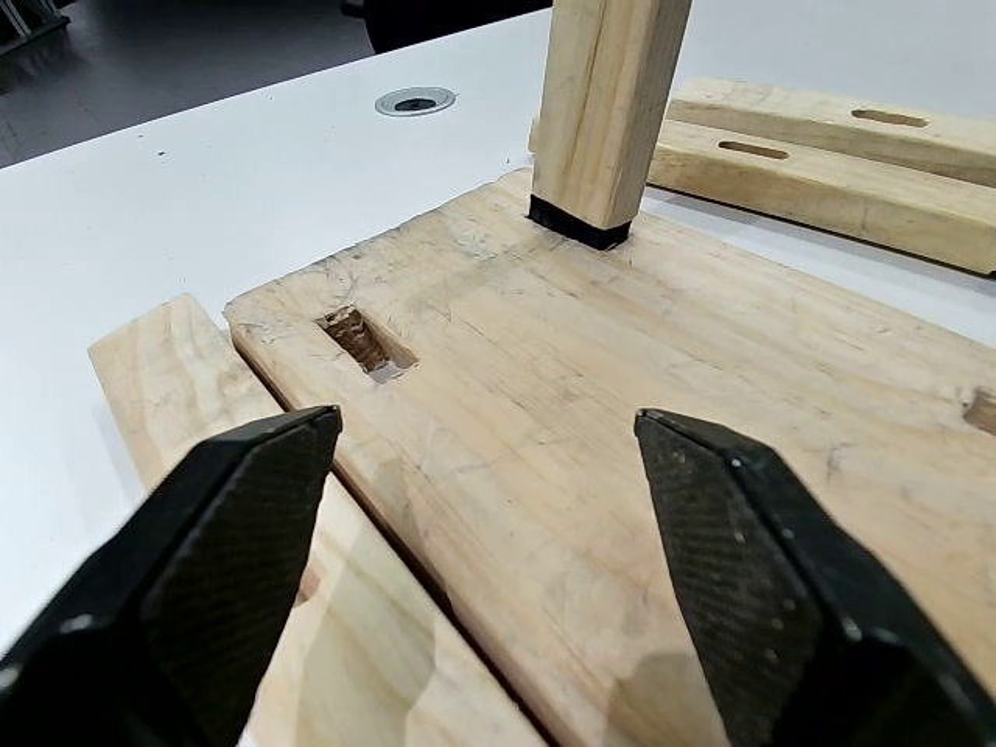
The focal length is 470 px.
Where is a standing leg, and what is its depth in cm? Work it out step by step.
Position in the image: (604, 109)
Edges: (541, 99), (661, 128)
Size in the image = √((661 - 541)² + (128 - 99)²) = 123 px
True size ≈ 3.9 cm
Depth = focal length · true size / size in the image = 470 · 3.9 / 123 = 14.9 cm
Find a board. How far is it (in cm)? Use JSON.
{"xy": [624, 403], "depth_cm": 11.9}
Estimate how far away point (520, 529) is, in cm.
9.8
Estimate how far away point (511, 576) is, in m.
0.09
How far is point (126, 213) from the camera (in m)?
0.26
